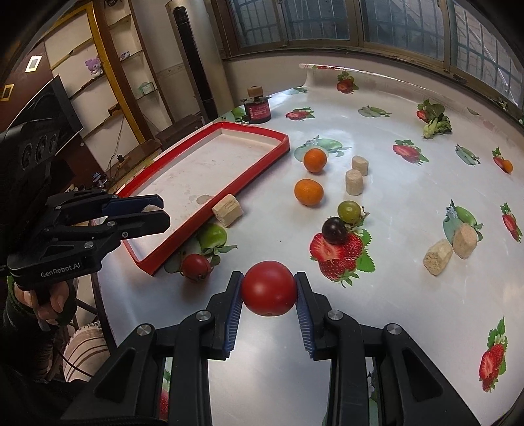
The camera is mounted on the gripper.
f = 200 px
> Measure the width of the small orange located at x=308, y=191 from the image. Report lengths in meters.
0.036
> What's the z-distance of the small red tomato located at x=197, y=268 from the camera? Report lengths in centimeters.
19.4
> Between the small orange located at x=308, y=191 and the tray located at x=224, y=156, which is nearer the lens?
small orange
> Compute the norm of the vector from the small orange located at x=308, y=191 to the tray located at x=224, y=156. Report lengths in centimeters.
20.1
